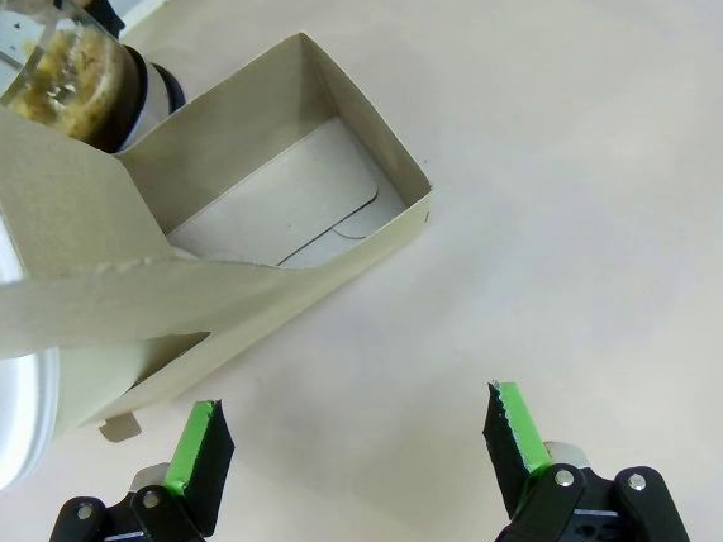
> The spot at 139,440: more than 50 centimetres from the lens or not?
No
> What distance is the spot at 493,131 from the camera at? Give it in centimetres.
25 centimetres
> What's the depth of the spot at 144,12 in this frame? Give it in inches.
11 inches
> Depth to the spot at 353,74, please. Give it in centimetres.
26 centimetres
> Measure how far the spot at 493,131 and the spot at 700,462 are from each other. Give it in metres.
0.24 metres
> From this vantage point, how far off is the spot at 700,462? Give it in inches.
8 inches
